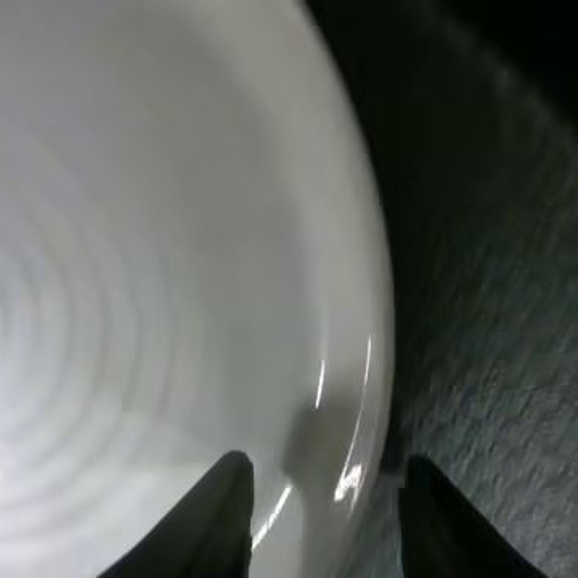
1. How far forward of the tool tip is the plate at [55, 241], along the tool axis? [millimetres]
about 35 mm
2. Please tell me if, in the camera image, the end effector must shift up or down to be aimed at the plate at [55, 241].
up
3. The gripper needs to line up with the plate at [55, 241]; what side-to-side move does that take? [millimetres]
left 58 mm
